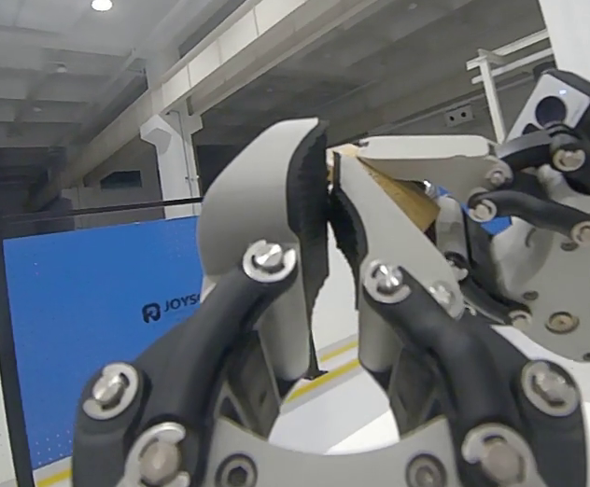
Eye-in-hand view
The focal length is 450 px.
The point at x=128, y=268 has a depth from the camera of 2.21 m.
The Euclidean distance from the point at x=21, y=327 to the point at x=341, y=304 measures 1.75 m.
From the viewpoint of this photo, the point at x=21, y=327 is 1.95 m away.
